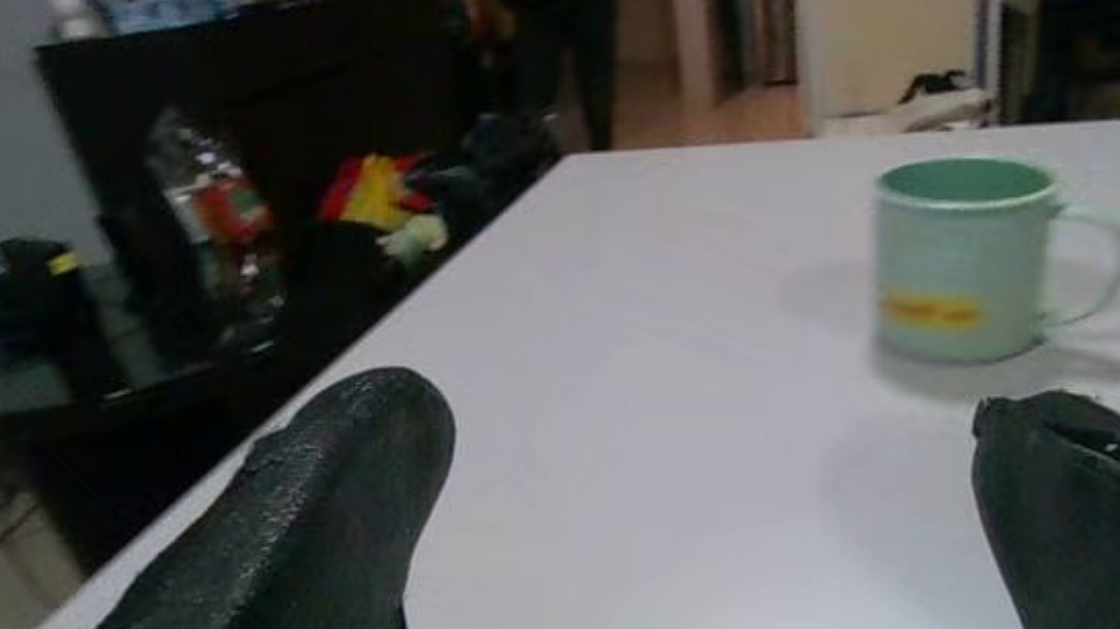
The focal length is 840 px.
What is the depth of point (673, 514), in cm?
33.7
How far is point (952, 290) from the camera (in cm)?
38.1
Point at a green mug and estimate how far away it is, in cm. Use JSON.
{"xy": [960, 220], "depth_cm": 36.4}
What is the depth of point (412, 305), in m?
0.572
